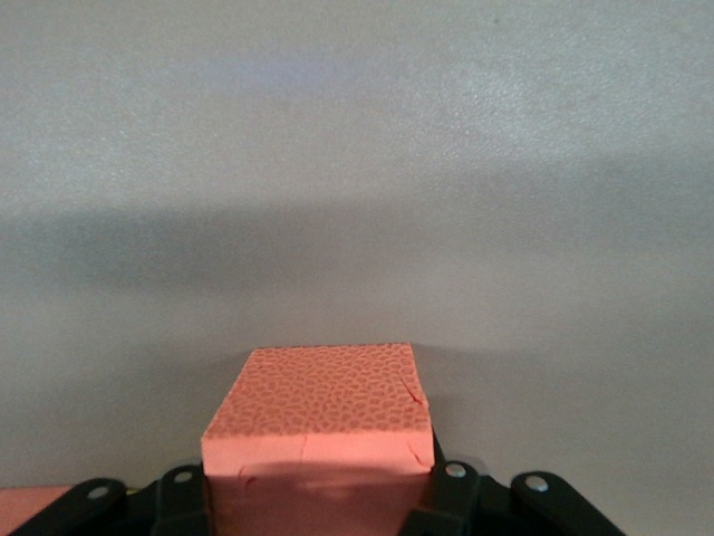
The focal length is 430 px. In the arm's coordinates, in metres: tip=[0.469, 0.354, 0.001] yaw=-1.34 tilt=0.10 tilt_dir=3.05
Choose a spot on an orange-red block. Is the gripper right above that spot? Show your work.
Orange-red block: at (325, 408)
Where the gripper would land: (332, 420)
Offset right in the picture ≈ 0.002 m
Offset up in the picture ≈ 0.029 m
Picture right, in the arm's axes = (cos(yaw), sin(yaw)) = (cos(-1.34), sin(-1.34)) = (0.229, -0.973)
Picture up, in the arm's axes = (-sin(yaw), cos(yaw)) = (0.973, 0.229)
Move = offset right × picture right + offset up × picture up = 0.002 × (0.229, -0.973) + 0.029 × (0.973, 0.229) = (0.029, 0.005) m
Goal = tip + move = (0.469, 0.354) + (0.029, 0.005) = (0.498, 0.359) m
Length of the move = √(0.029² + 0.005²) = 0.029 m
Lined up (within 0.02 m)? 0.029 ≥ 0.02, so no
